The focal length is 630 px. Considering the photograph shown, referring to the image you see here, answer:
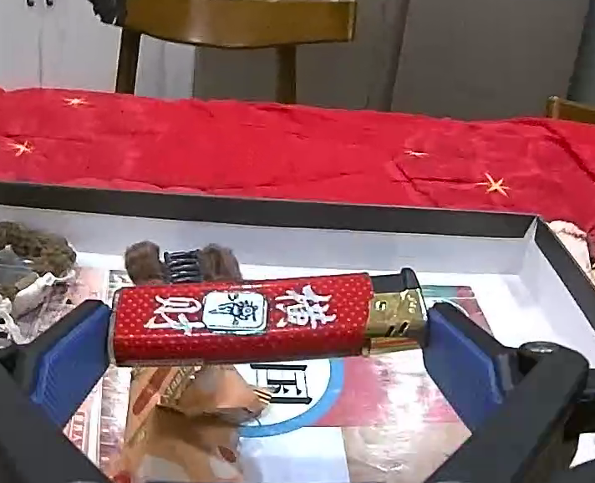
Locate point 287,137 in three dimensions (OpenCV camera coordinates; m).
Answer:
(-0.008, -0.082, 0.490)

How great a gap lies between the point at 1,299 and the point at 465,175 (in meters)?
0.354

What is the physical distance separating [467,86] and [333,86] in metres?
0.327

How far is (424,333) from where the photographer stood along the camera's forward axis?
145 millimetres

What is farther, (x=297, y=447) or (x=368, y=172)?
(x=368, y=172)

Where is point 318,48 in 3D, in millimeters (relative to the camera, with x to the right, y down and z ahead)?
(50, -432, 1355)

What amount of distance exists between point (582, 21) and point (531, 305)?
131.6cm

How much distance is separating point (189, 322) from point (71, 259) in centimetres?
16.9

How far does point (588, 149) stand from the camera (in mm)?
535

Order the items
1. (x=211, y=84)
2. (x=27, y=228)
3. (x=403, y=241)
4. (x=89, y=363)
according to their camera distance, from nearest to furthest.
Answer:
(x=89, y=363) → (x=27, y=228) → (x=403, y=241) → (x=211, y=84)

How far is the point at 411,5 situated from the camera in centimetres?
131.4

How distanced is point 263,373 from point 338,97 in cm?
122.4

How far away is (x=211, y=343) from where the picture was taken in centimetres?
14.3

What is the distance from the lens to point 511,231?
0.346 m

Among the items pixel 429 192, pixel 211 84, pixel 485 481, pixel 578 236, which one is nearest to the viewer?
pixel 485 481

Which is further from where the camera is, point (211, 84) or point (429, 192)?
point (211, 84)

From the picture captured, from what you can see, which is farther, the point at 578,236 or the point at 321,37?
the point at 321,37

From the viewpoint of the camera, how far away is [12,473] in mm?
66

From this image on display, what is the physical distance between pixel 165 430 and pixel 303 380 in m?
0.097

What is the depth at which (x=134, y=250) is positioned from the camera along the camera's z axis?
10.68 inches

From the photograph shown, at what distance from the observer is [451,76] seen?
140.9 cm

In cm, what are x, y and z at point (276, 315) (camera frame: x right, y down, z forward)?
(-0.5, 1.8, 14.7)

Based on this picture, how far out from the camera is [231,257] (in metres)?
0.279
